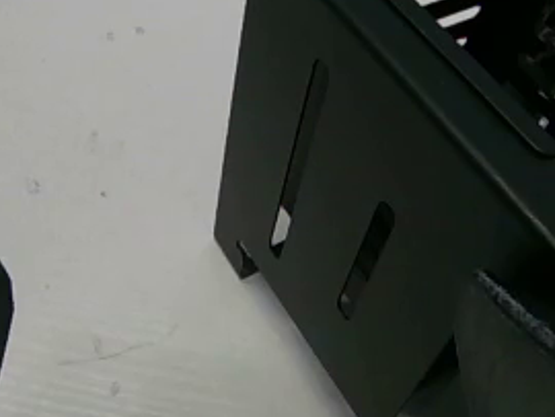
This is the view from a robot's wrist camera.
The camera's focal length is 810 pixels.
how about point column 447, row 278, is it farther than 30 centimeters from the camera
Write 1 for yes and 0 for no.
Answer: 0
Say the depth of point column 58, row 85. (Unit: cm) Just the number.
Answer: 31.2
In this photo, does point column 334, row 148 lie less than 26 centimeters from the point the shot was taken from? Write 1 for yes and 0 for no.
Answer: 1
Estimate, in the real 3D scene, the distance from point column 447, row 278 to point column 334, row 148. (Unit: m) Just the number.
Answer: 0.040
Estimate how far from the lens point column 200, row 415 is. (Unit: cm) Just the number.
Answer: 24.6
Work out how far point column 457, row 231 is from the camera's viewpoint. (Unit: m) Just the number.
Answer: 0.159
